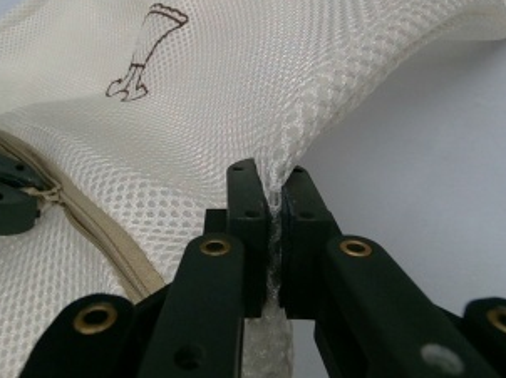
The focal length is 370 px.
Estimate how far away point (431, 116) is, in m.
0.192
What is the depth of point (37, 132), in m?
0.215
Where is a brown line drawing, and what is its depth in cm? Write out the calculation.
Location: (146, 52)
Edge pixels: (123, 101), (172, 7)
Apparent span = √((172 − 123)² + (101 − 7)²) = 106 px
True span ≈ 7.3 cm
Depth = focal length × true span ÷ apparent span = 370 × 7.3 ÷ 106 = 25.5 cm
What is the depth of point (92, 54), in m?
0.285
